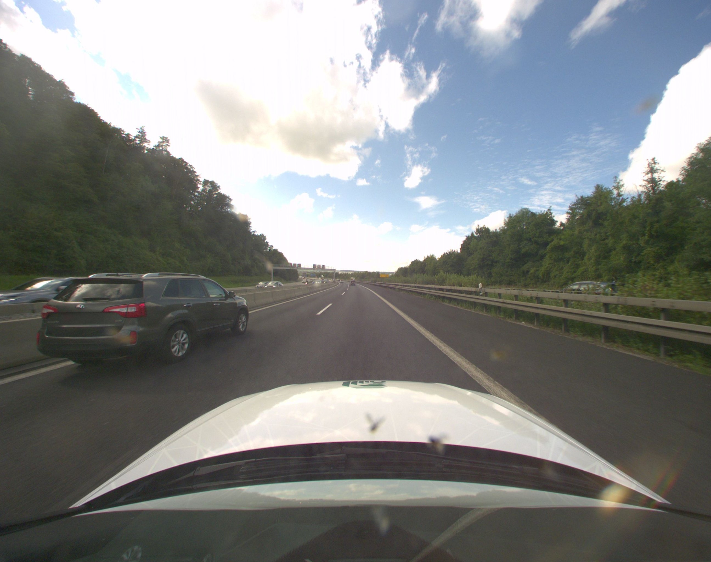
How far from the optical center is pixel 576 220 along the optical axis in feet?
118

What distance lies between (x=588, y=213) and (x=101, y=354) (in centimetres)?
4337

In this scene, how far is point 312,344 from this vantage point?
6396 millimetres

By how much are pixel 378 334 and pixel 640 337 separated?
6.17m

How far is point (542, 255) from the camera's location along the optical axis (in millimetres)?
40610

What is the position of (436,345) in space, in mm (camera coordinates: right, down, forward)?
(1808, 1538, 6326)

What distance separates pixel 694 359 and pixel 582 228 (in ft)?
120

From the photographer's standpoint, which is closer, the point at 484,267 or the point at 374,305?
the point at 374,305

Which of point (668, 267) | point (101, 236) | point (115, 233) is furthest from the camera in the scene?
point (115, 233)

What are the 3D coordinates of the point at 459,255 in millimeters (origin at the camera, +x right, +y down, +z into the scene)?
(26462, -6231, 70911)

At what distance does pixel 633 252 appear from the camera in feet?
86.1

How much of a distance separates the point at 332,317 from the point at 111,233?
5973 cm

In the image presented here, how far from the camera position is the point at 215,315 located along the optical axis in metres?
6.52

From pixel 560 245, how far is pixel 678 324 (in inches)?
1508

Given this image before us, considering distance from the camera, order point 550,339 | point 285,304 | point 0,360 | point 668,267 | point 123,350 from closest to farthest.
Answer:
point 0,360 → point 123,350 → point 550,339 → point 285,304 → point 668,267

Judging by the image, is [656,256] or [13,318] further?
[656,256]

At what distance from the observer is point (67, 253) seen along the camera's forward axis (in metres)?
37.3

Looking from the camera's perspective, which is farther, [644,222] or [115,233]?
[115,233]

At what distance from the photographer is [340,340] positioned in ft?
22.1

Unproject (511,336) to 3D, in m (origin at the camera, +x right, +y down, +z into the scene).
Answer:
(4.08, 1.50, 7.16)

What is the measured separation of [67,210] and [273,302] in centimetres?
5465

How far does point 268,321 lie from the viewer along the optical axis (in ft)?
33.6

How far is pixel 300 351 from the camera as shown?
5.76 m
